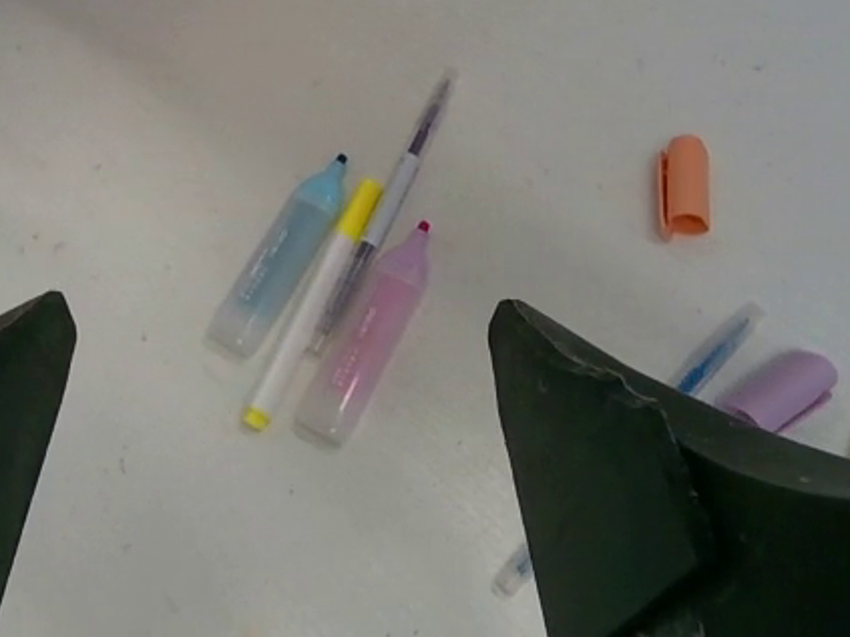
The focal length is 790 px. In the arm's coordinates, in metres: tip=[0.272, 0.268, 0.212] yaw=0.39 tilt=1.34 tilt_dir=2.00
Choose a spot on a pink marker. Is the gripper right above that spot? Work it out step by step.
Pink marker: at (332, 408)
Spot straight below the gripper: (367, 474)
Offset right in the picture ≈ -0.013 m
Offset up in the picture ≈ 0.024 m
Picture right, in the arm's axes = (cos(yaw), sin(yaw)) = (cos(0.39), sin(0.39)) = (0.925, 0.380)
Picture up, in the arm's axes = (-sin(yaw), cos(yaw)) = (-0.380, 0.925)
Move = offset right · picture right + offset up · picture up = -0.013 · (0.925, 0.380) + 0.024 · (-0.380, 0.925) = (-0.021, 0.017) m
New position = tip + move = (0.272, 0.268) + (-0.021, 0.017) = (0.251, 0.285) m
Distance to move = √((-0.021)² + 0.017²) = 0.027 m
Lined up (within 0.02 m)? 0.027 ≥ 0.02, so no
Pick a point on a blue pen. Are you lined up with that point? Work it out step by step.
Blue pen: at (710, 358)
Spot straight below the gripper: (367, 474)
Offset right in the picture ≈ 0.142 m
Offset up in the picture ≈ 0.042 m
Picture right, in the arm's axes = (cos(yaw), sin(yaw)) = (cos(0.39), sin(0.39)) = (0.925, 0.380)
Picture up, in the arm's axes = (-sin(yaw), cos(yaw)) = (-0.380, 0.925)
Move = offset right · picture right + offset up · picture up = 0.142 · (0.925, 0.380) + 0.042 · (-0.380, 0.925) = (0.115, 0.093) m
New position = tip + move = (0.272, 0.268) + (0.115, 0.093) = (0.387, 0.361) m
Distance to move = √(0.115² + 0.093²) = 0.148 m
Lined up (within 0.02 m)? 0.148 ≥ 0.02, so no
